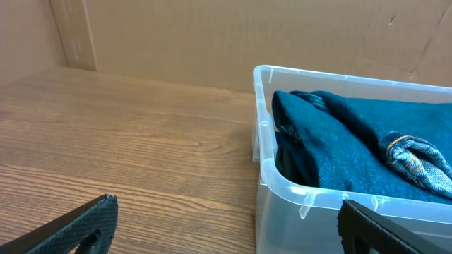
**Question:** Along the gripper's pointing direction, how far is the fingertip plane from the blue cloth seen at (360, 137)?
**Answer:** 11.7cm

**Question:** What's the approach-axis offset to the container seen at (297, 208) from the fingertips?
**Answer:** 4.9cm

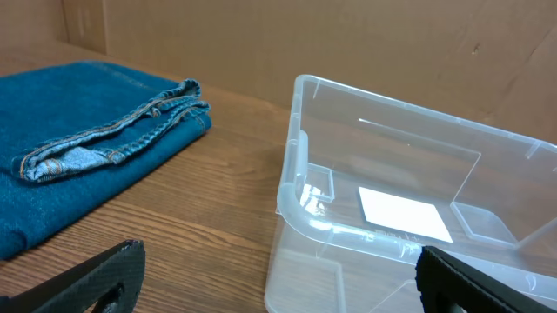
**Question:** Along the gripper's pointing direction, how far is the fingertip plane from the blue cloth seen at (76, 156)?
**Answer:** 16.9cm

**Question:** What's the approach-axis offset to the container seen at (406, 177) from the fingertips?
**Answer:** 30.7cm

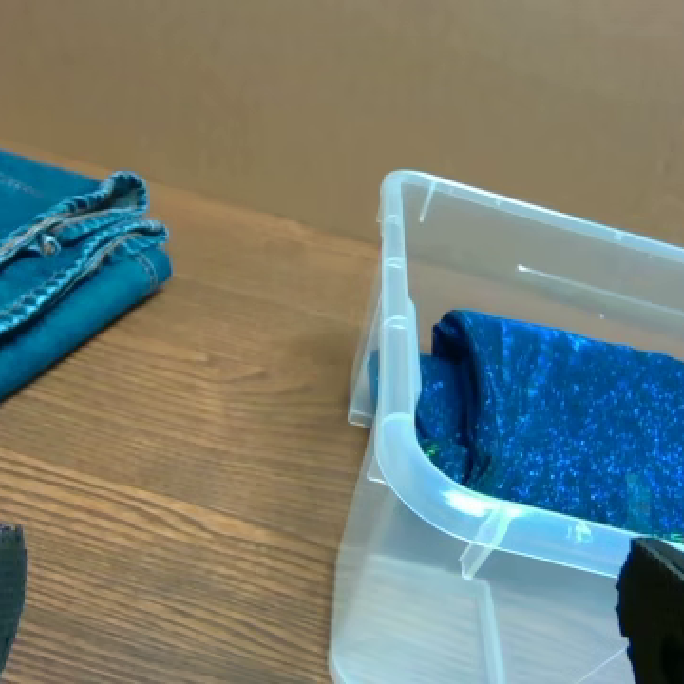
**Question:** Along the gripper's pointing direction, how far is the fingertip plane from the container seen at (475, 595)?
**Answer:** 6.1cm

